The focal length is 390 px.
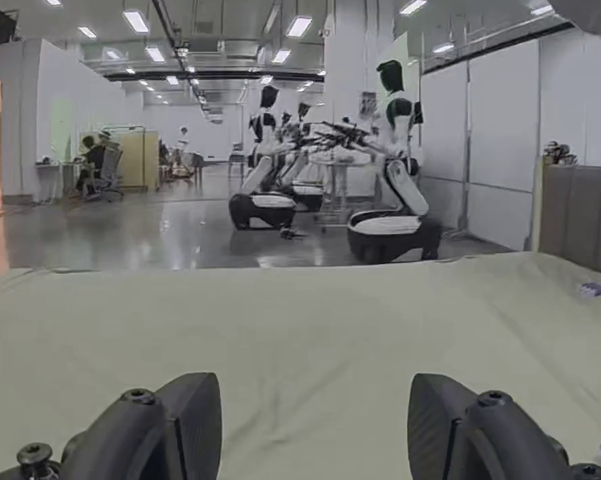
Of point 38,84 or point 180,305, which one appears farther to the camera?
point 38,84

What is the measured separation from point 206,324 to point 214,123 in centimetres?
775.1

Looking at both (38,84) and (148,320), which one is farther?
(38,84)

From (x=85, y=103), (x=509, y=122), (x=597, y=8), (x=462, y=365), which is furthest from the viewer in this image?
(x=85, y=103)

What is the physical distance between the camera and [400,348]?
2.245 ft

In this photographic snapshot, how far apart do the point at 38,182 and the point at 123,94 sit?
2680 mm

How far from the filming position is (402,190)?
288.4 cm

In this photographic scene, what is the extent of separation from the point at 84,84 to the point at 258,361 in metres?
8.75

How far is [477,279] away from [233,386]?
0.81m

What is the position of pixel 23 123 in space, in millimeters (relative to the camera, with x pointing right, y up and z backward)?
(-5092, 2023, -5709)

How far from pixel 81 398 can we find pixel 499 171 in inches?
134.98

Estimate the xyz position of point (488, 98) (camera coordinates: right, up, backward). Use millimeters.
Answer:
(1716, 1275, -3093)

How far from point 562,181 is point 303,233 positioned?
9.991ft

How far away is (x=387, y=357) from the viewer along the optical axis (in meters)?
0.65

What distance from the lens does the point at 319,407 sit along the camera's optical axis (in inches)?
20.15

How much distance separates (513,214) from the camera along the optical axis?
2931 mm

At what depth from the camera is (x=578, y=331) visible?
67.5 centimetres

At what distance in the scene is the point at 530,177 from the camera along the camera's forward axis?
2.67 m

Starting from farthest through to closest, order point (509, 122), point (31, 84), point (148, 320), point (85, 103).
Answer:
point (85, 103), point (31, 84), point (509, 122), point (148, 320)

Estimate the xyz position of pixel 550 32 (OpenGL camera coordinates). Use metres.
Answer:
(5.589, 4.564, -6.593)

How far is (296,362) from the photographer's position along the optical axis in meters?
0.64

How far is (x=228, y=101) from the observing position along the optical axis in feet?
25.84

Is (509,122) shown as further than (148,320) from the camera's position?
Yes
